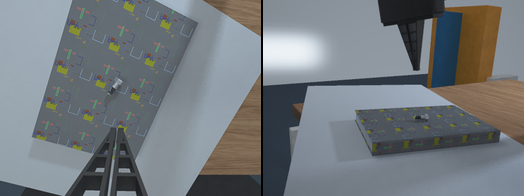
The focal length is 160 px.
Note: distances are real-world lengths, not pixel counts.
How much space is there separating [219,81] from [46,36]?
0.281 m

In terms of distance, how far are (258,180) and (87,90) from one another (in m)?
1.989

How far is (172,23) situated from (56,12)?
0.160 meters

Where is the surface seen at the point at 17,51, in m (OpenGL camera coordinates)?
(-0.159, 0.065, -0.228)

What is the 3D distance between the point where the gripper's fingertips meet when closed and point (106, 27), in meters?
0.142

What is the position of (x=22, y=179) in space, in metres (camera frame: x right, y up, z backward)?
(-0.187, -0.140, -0.280)

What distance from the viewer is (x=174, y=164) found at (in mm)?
312

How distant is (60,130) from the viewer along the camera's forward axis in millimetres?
242

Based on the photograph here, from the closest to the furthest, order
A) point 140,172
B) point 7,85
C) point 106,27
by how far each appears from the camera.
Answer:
point 106,27 → point 7,85 → point 140,172

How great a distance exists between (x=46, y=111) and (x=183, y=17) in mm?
233

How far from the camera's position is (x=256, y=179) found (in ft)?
5.022

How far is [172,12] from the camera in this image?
218mm

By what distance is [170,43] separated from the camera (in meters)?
0.229

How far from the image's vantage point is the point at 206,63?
0.876 ft

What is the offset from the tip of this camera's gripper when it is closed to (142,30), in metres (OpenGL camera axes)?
(0.029, 0.120, -0.076)

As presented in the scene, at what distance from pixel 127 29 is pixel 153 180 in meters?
0.276

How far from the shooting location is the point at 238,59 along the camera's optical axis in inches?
10.71

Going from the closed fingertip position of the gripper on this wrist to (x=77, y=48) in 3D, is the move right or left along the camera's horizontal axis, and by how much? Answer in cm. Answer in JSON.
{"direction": "left", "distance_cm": 5.8}

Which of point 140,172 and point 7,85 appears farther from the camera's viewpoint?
point 140,172

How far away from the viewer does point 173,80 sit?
0.268 meters

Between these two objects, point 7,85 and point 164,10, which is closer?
point 164,10

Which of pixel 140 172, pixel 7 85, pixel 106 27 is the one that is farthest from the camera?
pixel 140 172

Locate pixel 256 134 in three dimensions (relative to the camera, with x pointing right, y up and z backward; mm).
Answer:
(248, -72, -319)

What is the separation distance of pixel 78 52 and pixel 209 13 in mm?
204

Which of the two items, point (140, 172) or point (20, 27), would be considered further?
point (140, 172)

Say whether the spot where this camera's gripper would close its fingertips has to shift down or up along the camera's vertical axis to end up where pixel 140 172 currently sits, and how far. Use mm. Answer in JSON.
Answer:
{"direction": "down", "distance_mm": 112}

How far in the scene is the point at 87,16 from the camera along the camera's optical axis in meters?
0.207
